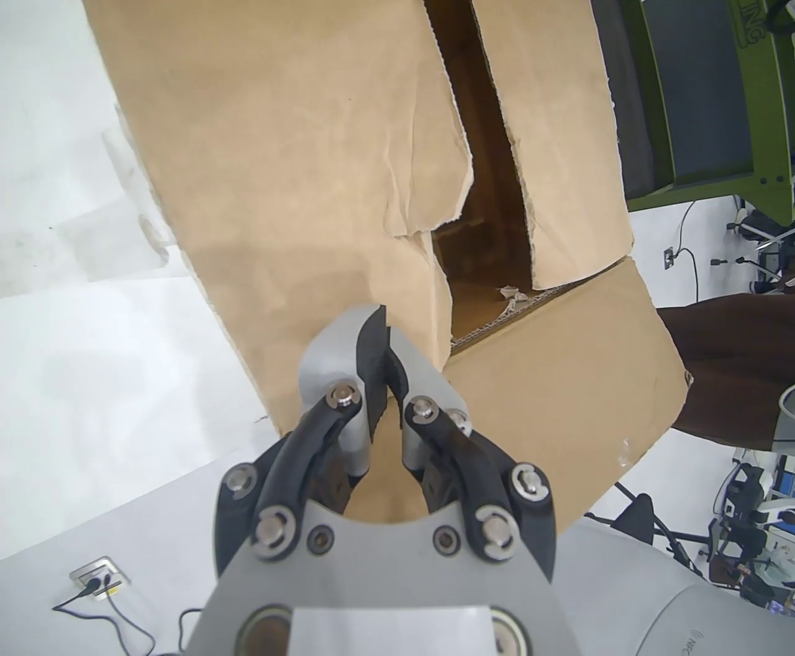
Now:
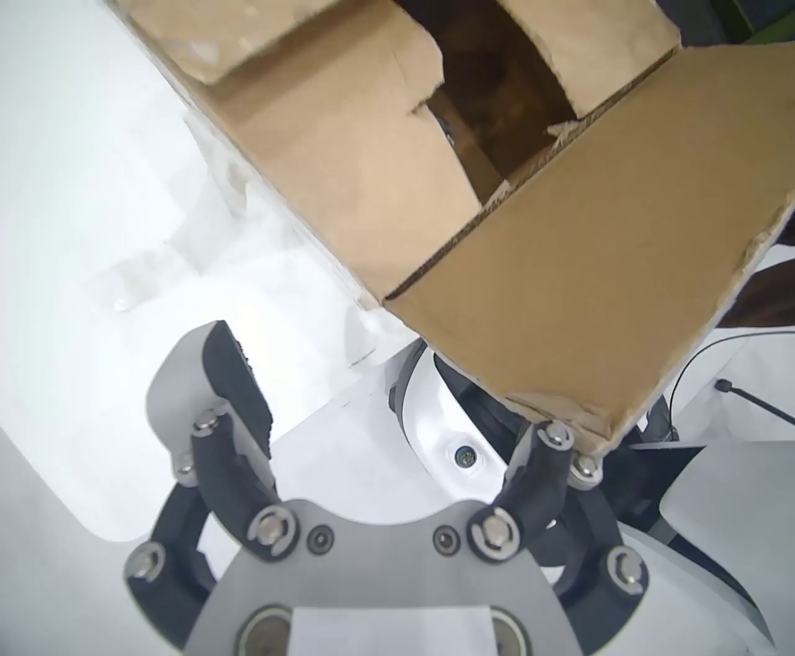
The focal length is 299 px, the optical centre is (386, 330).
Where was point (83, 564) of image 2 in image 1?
out of view
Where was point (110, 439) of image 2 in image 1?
out of view
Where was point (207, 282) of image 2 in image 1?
[97, 292]
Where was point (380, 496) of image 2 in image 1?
hidden
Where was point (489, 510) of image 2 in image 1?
on the gripper
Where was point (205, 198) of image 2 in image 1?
[123, 186]
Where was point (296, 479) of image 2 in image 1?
[156, 490]
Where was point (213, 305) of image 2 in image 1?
[99, 321]
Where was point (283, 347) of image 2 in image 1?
[182, 388]
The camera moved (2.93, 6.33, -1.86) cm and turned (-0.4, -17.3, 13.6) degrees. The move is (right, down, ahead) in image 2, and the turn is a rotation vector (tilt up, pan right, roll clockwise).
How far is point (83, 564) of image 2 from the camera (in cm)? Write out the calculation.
In image 1: out of view, so can't triangulate
Estimated depth: about 84.8 cm
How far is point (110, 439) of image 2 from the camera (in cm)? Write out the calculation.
In image 1: out of view, so can't triangulate
Estimated depth: about 29.6 cm
